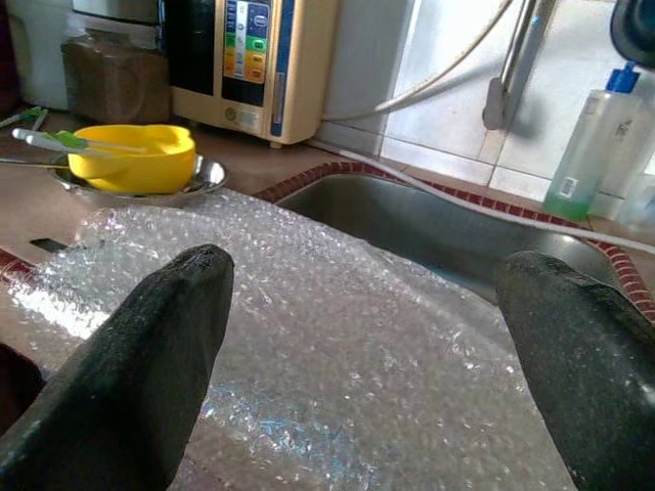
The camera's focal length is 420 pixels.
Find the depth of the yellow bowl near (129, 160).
Approximately 0.347 metres.

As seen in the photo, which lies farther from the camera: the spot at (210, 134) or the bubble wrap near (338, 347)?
The spot at (210, 134).

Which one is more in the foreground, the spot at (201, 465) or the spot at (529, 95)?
The spot at (201, 465).

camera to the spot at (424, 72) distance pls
Approximately 0.644 metres.

